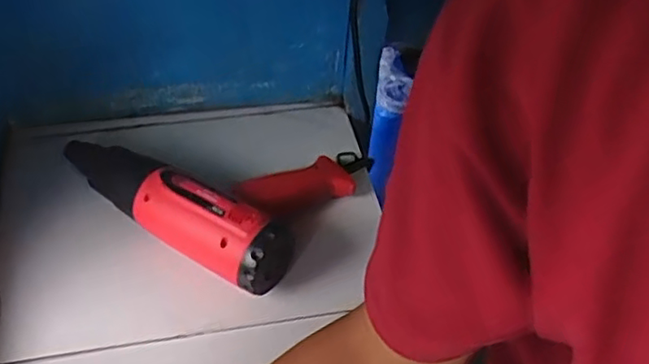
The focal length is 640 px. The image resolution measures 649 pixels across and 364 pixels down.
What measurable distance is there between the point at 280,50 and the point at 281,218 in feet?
0.79

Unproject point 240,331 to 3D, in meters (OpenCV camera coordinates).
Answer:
(-0.079, 0.140, 0.597)

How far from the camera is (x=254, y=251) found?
1.848ft

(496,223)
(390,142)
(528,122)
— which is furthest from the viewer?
(390,142)

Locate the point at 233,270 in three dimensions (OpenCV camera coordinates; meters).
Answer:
(-0.083, 0.080, 0.581)

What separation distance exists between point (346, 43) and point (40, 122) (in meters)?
0.39

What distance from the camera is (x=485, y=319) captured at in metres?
0.33

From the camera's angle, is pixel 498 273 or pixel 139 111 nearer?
pixel 498 273

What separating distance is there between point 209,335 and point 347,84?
379mm

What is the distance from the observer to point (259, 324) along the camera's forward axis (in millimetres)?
601

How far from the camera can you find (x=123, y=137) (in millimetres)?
786

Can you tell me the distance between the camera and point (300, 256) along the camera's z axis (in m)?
0.65

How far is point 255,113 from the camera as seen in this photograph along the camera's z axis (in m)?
0.83

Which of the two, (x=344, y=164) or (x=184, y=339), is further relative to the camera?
(x=344, y=164)

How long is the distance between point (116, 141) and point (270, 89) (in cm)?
20.2

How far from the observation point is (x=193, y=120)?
2.667ft

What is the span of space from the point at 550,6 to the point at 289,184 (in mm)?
476

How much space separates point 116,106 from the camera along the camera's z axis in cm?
80.1

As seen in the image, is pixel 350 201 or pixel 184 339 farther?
pixel 350 201

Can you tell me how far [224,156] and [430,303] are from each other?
0.51m

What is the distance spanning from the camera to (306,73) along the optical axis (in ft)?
2.67

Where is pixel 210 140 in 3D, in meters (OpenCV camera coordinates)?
(-0.144, -0.052, 0.802)

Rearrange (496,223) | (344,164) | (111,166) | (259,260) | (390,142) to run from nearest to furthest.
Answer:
(496,223), (259,260), (111,166), (344,164), (390,142)
